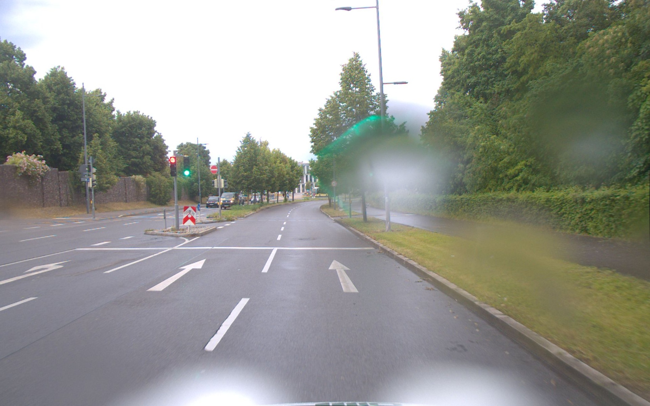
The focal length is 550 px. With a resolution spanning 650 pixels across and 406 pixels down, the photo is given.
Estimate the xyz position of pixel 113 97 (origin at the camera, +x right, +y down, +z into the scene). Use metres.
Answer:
(-28.15, -12.65, 71.13)

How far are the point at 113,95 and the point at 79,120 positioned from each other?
17.8m

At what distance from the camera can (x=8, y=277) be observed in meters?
10.2

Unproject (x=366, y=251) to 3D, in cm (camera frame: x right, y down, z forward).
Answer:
(102, 138, 1535)

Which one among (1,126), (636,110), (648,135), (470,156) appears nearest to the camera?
(648,135)

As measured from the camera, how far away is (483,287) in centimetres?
846

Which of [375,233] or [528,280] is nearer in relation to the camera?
[528,280]

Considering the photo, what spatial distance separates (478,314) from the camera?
7.08m

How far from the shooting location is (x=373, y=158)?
2895 cm

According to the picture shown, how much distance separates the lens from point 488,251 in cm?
1261

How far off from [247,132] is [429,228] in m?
42.5

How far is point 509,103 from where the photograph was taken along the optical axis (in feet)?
97.9

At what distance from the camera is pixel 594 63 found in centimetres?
2045

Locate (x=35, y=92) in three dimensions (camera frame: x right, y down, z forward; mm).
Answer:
(-26123, -9071, 48448)

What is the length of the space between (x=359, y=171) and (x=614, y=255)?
1962cm

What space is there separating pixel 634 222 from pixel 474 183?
1476 centimetres

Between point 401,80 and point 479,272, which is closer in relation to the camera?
point 479,272

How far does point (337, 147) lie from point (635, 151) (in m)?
15.7

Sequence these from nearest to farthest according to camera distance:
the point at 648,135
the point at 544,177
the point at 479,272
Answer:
1. the point at 479,272
2. the point at 648,135
3. the point at 544,177

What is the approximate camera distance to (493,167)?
27750 millimetres

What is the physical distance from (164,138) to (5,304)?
74466mm

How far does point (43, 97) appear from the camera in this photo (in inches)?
1911

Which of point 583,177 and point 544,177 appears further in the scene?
point 544,177
